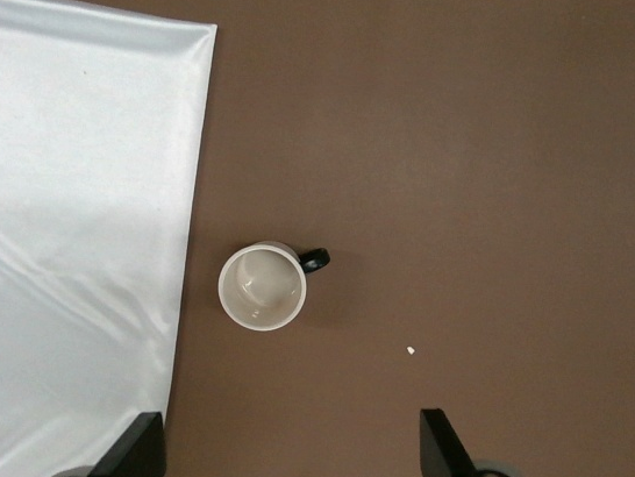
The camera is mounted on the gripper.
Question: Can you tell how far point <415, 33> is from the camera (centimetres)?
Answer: Depth: 54.2 cm.

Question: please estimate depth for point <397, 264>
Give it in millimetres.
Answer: The depth is 567 mm.

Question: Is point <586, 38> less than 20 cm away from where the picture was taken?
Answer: no

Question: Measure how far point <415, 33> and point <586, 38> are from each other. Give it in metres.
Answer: 0.206 m or so.

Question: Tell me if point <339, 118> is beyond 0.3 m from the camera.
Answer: yes

